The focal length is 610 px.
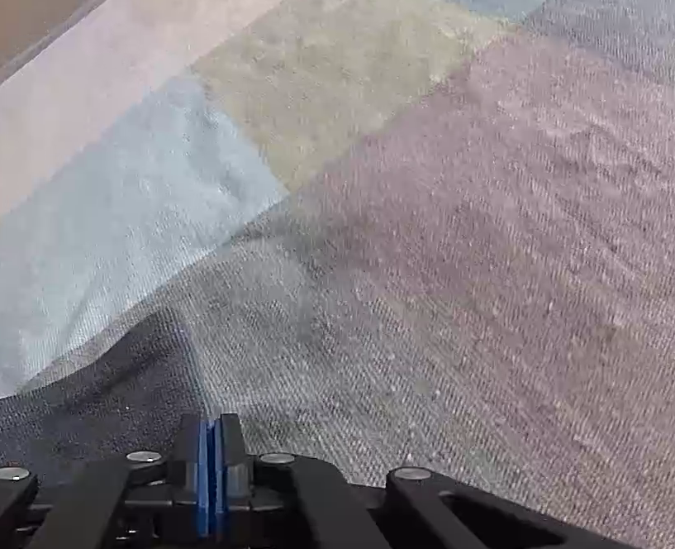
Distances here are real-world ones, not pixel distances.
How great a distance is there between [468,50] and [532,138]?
0.073m

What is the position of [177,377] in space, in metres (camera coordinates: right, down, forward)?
(-0.050, 0.033, 0.189)

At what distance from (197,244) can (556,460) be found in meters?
0.165

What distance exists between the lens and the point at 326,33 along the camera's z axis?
1.052ft

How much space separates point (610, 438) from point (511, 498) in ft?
0.088

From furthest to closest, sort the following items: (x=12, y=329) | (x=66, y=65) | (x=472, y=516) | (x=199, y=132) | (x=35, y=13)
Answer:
(x=35, y=13), (x=66, y=65), (x=199, y=132), (x=12, y=329), (x=472, y=516)

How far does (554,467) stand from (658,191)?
88mm

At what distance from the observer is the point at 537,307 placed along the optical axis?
0.523 feet

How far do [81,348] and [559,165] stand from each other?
0.193 m

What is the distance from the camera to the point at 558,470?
0.129 m

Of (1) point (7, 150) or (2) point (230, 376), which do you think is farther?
(1) point (7, 150)

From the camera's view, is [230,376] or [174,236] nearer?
[230,376]

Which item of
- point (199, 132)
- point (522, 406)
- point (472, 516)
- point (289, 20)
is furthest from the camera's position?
point (289, 20)

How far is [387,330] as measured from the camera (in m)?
0.176

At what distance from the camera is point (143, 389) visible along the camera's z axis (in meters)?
0.187

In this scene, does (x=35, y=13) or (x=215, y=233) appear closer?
(x=215, y=233)

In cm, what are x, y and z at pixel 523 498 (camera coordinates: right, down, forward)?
(4.4, 4.9, 12.8)

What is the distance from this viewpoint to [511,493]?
13.0 cm

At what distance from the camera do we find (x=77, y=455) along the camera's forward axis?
0.561ft

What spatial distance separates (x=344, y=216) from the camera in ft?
0.710

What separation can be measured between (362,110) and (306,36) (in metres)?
0.101

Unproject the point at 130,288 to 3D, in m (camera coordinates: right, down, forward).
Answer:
(-0.085, 0.006, 0.244)

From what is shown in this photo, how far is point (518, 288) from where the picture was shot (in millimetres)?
166
